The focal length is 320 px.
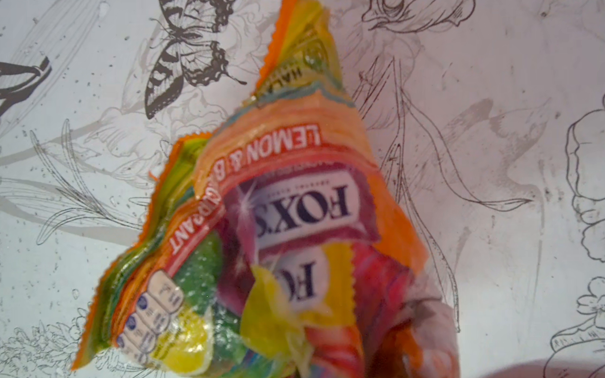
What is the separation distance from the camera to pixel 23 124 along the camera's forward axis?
0.730 ft

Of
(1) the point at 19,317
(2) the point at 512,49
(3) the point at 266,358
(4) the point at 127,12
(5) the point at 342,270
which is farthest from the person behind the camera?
(1) the point at 19,317

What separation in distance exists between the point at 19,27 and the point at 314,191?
25.8cm

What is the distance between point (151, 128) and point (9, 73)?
113 millimetres

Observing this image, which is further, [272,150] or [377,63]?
[377,63]

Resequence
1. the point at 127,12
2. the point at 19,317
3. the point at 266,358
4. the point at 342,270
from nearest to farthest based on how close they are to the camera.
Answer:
the point at 342,270
the point at 266,358
the point at 127,12
the point at 19,317

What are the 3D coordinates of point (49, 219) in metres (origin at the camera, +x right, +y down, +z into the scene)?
(-0.171, 0.019, 0.225)

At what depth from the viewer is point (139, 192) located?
0.671 feet

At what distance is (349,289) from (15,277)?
0.28 metres

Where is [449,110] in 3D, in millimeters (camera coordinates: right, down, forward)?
(73, -37, 153)

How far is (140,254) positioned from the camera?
10.4 centimetres

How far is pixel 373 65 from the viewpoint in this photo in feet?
0.52

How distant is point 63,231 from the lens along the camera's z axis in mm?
223

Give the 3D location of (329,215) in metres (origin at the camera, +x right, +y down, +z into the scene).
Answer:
(0.006, 0.005, 0.070)

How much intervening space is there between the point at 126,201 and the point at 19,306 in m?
0.12

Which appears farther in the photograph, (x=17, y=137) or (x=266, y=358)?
(x=17, y=137)

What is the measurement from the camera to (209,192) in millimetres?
88

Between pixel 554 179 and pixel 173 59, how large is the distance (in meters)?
0.21

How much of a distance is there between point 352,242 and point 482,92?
12.3 cm

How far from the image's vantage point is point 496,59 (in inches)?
5.71

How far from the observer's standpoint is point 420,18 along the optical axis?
15.2 cm

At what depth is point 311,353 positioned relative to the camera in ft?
0.22

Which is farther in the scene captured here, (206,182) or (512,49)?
(512,49)
